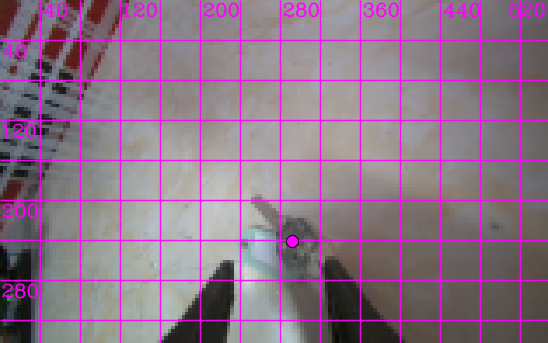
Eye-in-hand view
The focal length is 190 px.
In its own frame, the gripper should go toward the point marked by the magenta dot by 1.0 cm to the right and 0.4 cm up.
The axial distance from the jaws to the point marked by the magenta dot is 1.7 cm.
